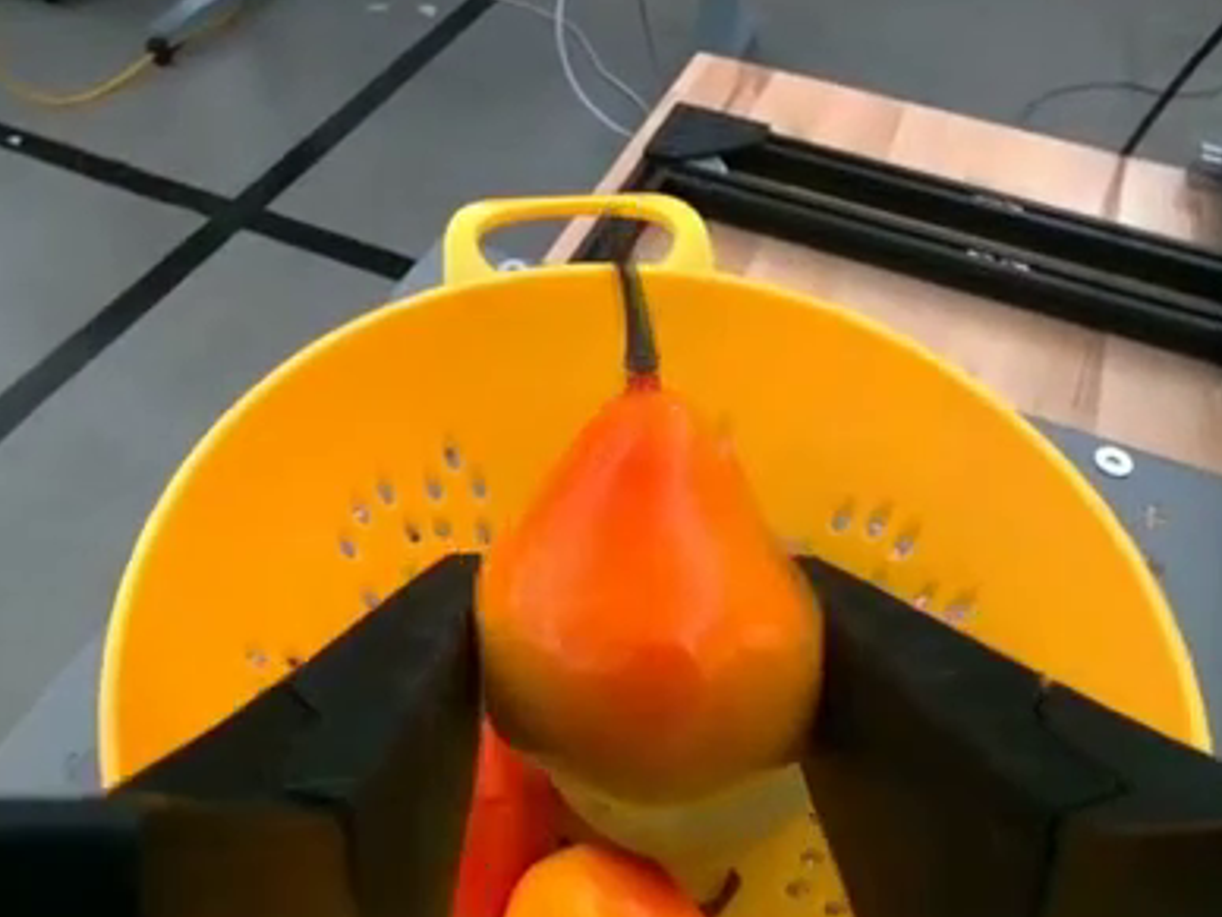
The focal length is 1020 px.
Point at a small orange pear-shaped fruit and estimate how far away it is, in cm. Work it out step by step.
Location: (650, 625)
Edge pixels: (480, 637), (748, 490)
Size in pixels = sqrt((748 - 480)^2 + (637 - 490)^2) = 306 px
True size: about 2.5 cm
Distance from the camera = focal length * true size / size in pixels = 1020 * 2.5 / 306 = 8.3 cm
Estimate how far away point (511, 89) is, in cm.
229.5
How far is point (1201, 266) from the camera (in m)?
0.537
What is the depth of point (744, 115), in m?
0.658
